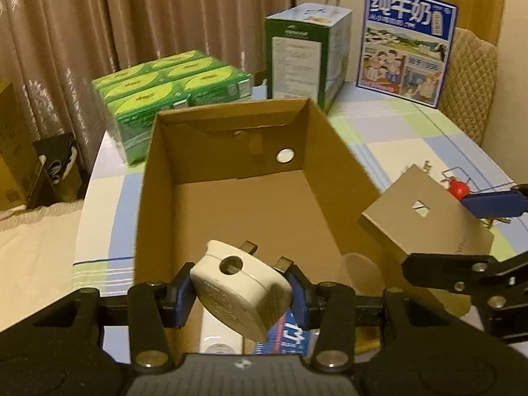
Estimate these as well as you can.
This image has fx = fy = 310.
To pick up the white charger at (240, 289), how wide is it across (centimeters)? The white charger at (240, 289): about 4.3 centimeters.
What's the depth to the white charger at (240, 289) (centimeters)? That's 11.3 centimeters.
